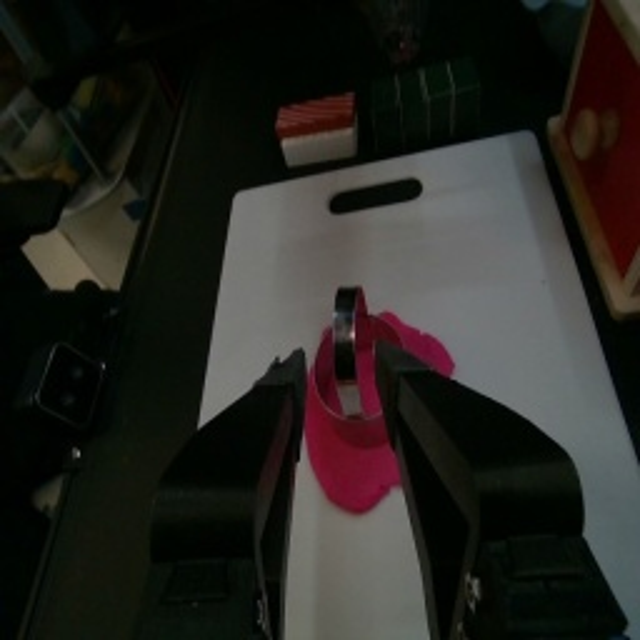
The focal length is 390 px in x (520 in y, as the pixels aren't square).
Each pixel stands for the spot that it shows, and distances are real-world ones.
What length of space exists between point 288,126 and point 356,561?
278 mm

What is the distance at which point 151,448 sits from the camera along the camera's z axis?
0.303m

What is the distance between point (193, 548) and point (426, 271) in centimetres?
26.5

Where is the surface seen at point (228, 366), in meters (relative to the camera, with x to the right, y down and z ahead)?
(-0.072, 0.028, 0.318)

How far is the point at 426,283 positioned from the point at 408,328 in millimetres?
35

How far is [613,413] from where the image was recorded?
225mm

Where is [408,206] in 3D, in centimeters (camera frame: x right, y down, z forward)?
(8.0, -7.5, 34.1)

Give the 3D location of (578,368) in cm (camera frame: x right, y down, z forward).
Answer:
(16.3, 2.3, 24.1)

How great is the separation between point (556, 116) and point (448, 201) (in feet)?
0.375

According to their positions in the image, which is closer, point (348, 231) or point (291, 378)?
point (291, 378)

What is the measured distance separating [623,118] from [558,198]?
0.074 metres

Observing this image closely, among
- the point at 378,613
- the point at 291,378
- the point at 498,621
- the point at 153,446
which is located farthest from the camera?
the point at 153,446

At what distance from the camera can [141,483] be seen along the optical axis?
0.291 meters

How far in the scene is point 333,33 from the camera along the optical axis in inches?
20.29

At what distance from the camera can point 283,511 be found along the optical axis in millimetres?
110

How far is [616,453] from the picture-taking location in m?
0.215

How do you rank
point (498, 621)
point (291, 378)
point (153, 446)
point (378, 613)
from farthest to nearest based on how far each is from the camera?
point (153, 446), point (378, 613), point (291, 378), point (498, 621)

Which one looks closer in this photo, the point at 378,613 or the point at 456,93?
the point at 378,613

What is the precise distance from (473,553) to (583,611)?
0.017 metres

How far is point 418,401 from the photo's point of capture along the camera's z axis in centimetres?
9.8

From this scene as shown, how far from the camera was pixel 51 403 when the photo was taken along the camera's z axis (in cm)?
29.9

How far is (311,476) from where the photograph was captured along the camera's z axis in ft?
0.847
